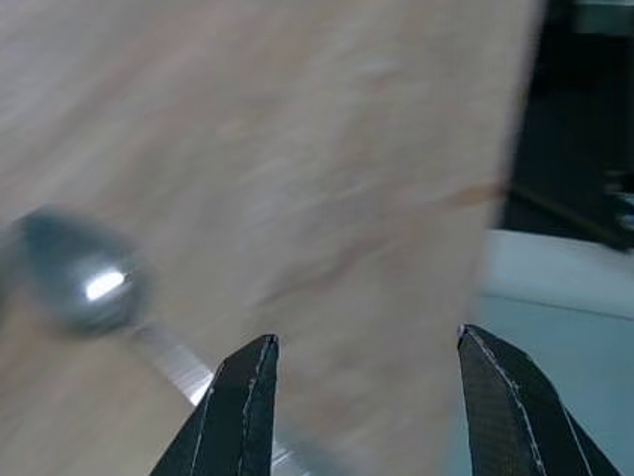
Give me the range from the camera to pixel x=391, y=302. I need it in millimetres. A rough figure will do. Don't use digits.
Two hundred forty-eight millimetres

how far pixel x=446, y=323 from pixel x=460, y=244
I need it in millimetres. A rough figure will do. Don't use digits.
Forty-five millimetres

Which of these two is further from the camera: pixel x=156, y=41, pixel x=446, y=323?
Pixel x=156, y=41

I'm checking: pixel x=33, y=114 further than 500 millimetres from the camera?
No

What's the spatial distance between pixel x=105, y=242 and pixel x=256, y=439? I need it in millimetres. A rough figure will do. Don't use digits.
Two hundred five millimetres

